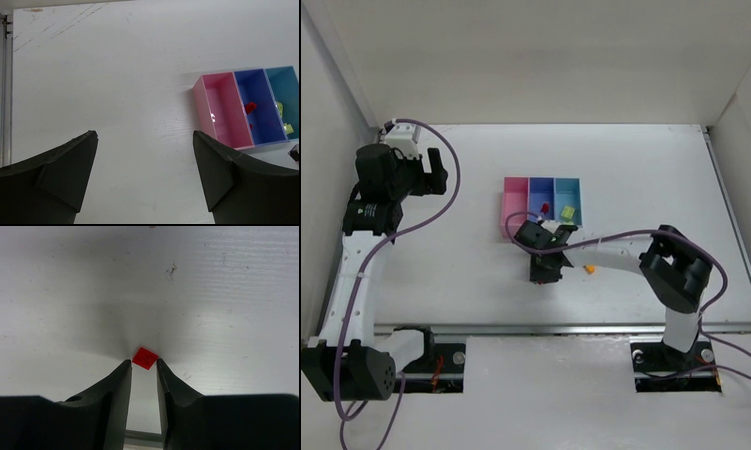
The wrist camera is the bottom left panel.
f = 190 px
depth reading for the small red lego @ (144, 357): 149mm
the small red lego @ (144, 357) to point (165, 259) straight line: 76mm
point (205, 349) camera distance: 137mm
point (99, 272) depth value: 116mm
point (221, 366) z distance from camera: 144mm
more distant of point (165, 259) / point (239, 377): Point (239, 377)
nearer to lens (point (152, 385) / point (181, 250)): Point (181, 250)
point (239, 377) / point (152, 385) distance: 73mm
